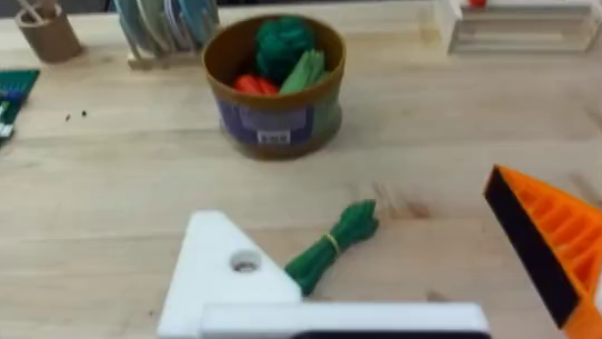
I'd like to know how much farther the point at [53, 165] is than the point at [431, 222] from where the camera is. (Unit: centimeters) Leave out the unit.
6.3
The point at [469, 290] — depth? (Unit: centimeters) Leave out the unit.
33.5
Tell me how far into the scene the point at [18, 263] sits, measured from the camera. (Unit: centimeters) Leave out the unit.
36.7
